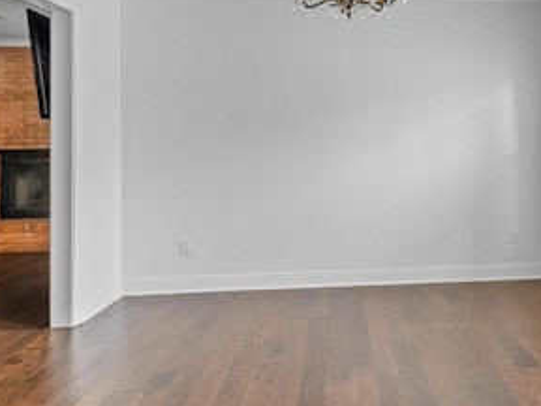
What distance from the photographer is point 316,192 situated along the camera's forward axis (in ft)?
19.2

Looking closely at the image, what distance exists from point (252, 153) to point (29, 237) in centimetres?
356

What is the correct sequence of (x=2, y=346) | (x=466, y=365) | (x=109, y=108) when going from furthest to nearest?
(x=109, y=108)
(x=2, y=346)
(x=466, y=365)

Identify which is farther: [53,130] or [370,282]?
[370,282]

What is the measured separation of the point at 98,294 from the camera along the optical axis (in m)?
5.46

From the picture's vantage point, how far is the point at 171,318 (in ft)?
16.8

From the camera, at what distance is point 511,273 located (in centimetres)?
580

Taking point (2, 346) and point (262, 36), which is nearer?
point (2, 346)

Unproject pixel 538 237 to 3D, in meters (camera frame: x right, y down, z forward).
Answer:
(2.41, 0.33, 5.79)

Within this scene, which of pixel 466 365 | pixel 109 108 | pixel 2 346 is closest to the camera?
pixel 466 365

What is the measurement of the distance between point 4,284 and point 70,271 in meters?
1.80

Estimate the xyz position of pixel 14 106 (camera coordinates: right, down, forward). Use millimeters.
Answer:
(-2924, -1164, 8441)

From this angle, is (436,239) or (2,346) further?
(436,239)

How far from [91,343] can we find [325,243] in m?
2.09

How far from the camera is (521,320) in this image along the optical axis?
14.8 ft

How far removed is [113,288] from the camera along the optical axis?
19.0 feet

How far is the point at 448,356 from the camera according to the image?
3.86 m

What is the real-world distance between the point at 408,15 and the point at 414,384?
3.42m

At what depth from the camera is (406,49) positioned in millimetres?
5704

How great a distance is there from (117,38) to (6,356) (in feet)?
8.60

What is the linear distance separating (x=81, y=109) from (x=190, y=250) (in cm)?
154

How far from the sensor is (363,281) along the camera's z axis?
5863 millimetres

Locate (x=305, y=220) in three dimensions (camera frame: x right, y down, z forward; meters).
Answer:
(0.32, 0.15, 5.87)
